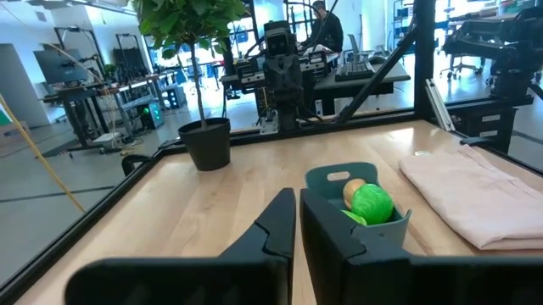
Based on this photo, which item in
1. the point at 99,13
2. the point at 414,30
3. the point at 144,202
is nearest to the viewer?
the point at 144,202

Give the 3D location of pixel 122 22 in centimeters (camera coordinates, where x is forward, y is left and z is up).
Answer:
(522.7, 290.6, 255.4)

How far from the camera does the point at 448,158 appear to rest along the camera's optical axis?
47.7cm

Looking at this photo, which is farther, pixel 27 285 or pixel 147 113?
pixel 147 113

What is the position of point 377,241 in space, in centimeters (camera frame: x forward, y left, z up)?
(6.4, -2.4, -2.0)

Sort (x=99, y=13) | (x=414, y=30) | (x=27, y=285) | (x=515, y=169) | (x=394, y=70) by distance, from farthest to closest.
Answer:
(x=99, y=13)
(x=394, y=70)
(x=414, y=30)
(x=515, y=169)
(x=27, y=285)

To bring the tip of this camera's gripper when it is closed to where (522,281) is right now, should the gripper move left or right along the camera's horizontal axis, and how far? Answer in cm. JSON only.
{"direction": "right", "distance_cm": 2.3}

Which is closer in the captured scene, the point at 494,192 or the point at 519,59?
the point at 494,192

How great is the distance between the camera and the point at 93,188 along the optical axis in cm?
290.9

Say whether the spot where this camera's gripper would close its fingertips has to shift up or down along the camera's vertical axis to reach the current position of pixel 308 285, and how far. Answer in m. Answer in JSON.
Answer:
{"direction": "down", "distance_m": 0.121}

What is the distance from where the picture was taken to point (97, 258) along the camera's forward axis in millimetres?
393

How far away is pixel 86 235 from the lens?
453 millimetres

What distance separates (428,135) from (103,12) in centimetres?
602.1

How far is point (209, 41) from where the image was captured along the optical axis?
546 millimetres

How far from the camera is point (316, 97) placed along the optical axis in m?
1.162

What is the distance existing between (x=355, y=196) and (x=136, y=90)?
5.418m

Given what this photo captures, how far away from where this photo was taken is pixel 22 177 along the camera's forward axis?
3.654 m

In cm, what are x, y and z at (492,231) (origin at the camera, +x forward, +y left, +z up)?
(29.8, -24.0, -8.4)

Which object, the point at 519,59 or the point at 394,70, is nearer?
the point at 519,59

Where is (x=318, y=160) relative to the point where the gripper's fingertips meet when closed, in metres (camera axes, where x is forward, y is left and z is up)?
(0.486, -0.087, 0.007)

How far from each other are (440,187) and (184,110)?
5.718 m

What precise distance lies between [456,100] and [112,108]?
16.018ft

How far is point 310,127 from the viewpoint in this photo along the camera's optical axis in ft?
2.547

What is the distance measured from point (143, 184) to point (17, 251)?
2.228 meters

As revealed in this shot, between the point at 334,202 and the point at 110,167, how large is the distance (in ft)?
12.336

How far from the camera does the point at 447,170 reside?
1.449 ft

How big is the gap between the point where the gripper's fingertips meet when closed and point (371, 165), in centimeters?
33.0
